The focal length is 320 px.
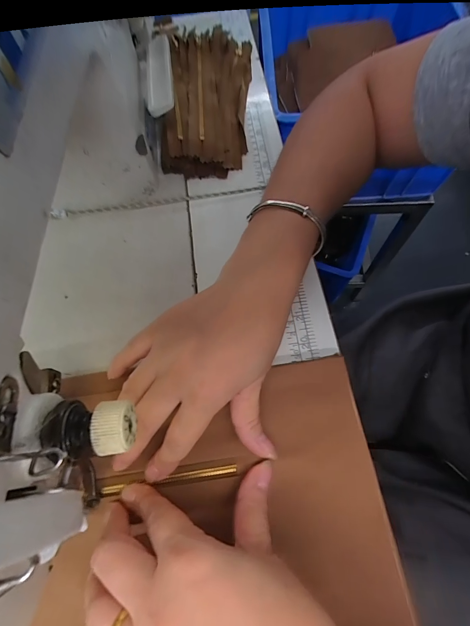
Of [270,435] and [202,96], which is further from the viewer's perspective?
[202,96]

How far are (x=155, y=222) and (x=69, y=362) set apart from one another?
15.4 cm

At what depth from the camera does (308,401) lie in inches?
9.50

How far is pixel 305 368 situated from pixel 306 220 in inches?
4.39

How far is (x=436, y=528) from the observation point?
284 mm

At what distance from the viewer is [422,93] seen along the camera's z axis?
22.9 centimetres

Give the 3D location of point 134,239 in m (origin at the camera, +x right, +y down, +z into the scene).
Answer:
(-0.099, -0.073, 0.311)

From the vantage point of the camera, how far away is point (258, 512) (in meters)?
0.198

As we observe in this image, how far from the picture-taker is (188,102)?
0.350 metres

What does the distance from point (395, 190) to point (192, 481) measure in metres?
0.630

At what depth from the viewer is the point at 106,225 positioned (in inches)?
12.46

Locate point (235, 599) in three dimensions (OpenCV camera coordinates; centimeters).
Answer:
(0.0, 12.7, 14.0)

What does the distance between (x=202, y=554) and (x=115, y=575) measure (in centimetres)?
4.8

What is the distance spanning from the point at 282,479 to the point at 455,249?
3.803ft

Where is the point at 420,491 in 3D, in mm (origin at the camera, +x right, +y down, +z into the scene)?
(181, 174, 309)

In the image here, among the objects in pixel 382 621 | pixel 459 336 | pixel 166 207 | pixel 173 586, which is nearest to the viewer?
pixel 173 586

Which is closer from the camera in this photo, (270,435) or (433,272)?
(270,435)

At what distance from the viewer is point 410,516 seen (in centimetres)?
29.4

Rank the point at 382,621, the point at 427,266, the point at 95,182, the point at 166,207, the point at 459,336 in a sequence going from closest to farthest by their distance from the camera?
1. the point at 382,621
2. the point at 95,182
3. the point at 166,207
4. the point at 459,336
5. the point at 427,266

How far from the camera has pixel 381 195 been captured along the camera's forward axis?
62.4 centimetres

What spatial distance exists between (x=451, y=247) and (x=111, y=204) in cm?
113.8

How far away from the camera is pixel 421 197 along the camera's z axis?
0.636 meters

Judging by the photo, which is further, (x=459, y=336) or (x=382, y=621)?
(x=459, y=336)
